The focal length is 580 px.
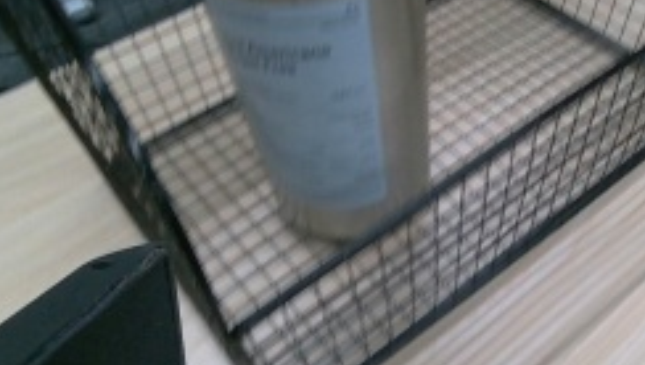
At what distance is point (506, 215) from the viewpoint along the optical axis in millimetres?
304

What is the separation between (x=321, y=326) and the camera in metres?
0.283

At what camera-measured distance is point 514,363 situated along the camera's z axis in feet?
0.836

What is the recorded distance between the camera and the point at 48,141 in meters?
0.401

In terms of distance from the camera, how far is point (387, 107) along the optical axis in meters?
0.243

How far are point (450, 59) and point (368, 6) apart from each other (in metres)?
0.208

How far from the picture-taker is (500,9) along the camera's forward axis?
0.432 m

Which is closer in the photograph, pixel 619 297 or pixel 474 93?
pixel 619 297

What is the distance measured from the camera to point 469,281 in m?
0.281

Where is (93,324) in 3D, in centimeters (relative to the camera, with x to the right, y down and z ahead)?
(-2.6, 1.6, 6.8)

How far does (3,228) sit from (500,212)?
284mm

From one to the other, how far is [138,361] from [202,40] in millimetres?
404

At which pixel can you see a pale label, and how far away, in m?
(323,75), 0.227 m

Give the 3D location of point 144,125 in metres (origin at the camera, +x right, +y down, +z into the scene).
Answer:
(-0.114, -0.036, 0.400)

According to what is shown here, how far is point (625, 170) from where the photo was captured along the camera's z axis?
31.2 centimetres

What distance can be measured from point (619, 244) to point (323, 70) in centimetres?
18.5

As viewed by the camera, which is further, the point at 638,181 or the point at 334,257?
the point at 638,181

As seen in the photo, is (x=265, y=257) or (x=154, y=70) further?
(x=154, y=70)
